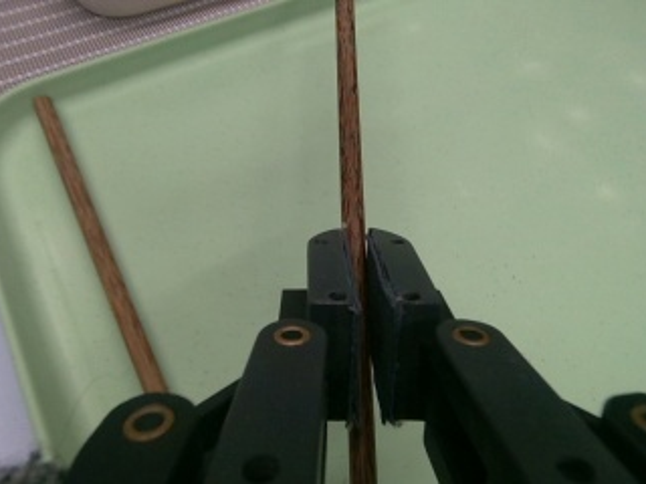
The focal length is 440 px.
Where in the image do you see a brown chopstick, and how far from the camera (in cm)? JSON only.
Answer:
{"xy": [348, 132], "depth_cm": 12.8}

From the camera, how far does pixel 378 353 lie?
0.087 meters

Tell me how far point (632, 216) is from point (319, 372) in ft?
0.527

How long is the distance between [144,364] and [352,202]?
0.247 ft

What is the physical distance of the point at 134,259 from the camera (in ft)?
0.476

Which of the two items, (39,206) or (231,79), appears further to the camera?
(231,79)

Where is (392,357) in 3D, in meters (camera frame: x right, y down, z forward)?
(0.012, 0.021, 0.078)

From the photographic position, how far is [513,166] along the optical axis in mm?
177

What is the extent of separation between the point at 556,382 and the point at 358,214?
0.083m

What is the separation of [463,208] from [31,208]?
15.7 cm

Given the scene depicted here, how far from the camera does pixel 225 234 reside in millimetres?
152

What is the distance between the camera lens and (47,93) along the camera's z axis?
171mm

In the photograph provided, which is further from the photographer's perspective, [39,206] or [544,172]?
[544,172]

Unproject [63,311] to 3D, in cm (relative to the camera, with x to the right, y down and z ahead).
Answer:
(-8.1, 2.2, 13.4)

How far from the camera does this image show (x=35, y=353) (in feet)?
0.397

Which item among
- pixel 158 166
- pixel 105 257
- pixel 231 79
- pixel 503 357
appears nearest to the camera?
pixel 503 357

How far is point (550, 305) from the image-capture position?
147mm

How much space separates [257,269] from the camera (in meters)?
0.146
